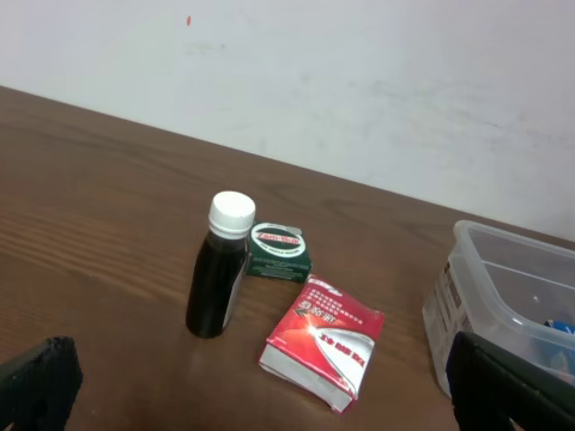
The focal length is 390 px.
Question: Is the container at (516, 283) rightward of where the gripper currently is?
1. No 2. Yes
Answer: 2

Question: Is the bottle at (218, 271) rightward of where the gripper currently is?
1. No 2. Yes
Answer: 1

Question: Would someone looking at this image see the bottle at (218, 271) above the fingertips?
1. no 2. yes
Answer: 2

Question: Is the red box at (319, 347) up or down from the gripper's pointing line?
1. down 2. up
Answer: 1

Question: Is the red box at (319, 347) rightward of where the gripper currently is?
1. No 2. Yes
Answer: 2

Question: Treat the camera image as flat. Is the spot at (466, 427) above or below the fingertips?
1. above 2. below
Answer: 2

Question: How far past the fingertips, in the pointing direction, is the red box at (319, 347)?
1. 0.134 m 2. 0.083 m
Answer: 1

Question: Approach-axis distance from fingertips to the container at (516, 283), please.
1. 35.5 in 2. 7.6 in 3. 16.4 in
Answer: 2

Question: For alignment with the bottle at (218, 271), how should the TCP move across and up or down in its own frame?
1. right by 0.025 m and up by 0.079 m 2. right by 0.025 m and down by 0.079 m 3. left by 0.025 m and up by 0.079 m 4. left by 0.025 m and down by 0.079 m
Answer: 4

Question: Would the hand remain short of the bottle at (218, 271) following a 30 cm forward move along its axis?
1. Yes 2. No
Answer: 2

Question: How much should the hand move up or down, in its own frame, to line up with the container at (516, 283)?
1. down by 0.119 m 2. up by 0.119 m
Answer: 1

